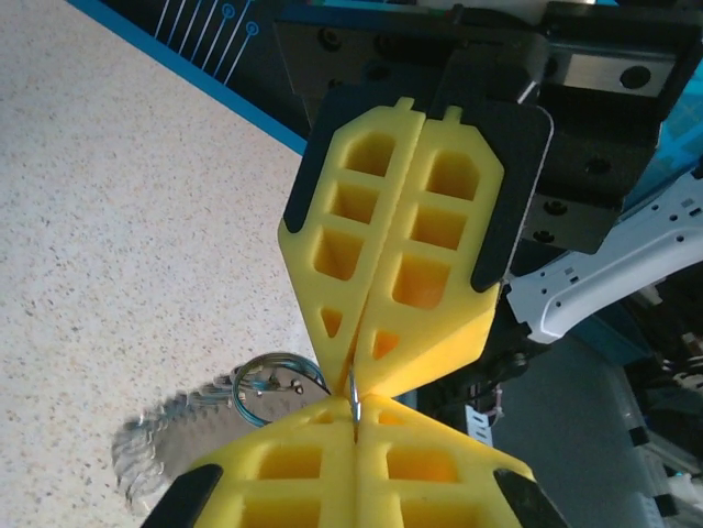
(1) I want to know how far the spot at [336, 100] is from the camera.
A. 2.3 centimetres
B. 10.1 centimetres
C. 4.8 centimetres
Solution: B
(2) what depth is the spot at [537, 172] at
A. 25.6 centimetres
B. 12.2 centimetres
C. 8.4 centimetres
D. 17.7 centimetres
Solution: C
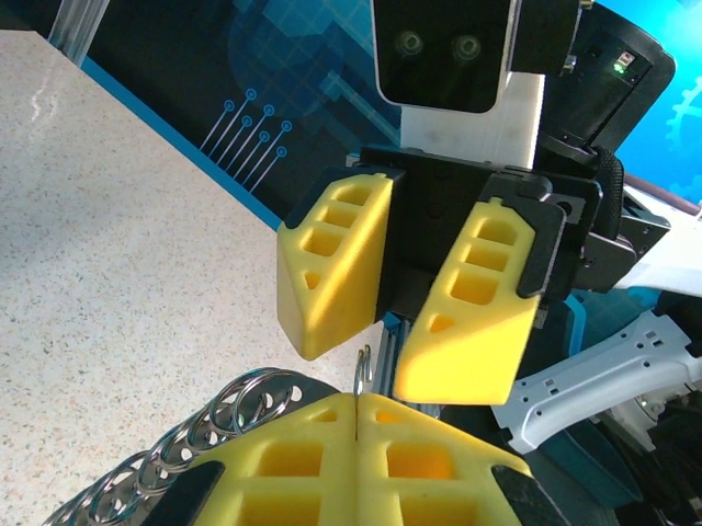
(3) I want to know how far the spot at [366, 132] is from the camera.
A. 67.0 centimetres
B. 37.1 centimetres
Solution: A
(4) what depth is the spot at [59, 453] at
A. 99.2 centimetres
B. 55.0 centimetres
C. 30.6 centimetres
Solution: C
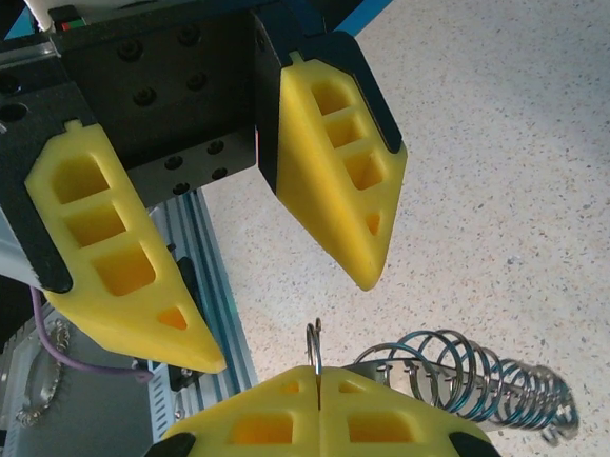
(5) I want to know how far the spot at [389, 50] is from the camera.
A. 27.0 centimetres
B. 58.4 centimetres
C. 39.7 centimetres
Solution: B
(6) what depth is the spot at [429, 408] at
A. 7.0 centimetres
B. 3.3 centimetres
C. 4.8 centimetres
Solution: A
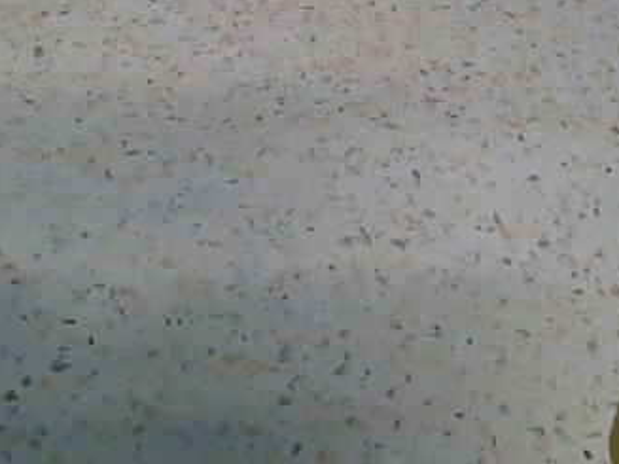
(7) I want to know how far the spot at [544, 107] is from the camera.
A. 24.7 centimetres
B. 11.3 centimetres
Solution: A
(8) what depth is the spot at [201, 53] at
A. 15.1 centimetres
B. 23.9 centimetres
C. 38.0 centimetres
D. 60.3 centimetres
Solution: B
